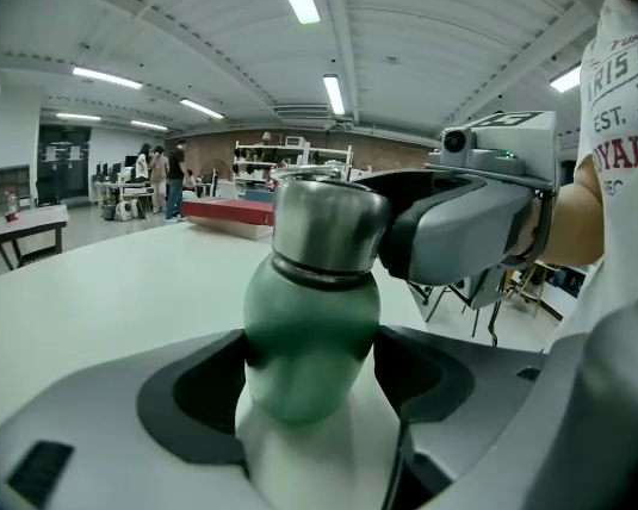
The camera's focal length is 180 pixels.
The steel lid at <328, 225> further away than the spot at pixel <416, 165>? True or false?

False.

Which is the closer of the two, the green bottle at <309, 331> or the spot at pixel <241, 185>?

The green bottle at <309, 331>.

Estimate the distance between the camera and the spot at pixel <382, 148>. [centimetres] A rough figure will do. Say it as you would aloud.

Three hundred seventy-three centimetres.

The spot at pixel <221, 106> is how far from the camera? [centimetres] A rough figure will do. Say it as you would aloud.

Three hundred twenty-eight centimetres.

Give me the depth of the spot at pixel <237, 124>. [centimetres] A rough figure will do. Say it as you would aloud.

Three hundred eighty-six centimetres.

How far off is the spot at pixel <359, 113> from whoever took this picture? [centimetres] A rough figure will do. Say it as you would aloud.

Three hundred thirty-two centimetres.

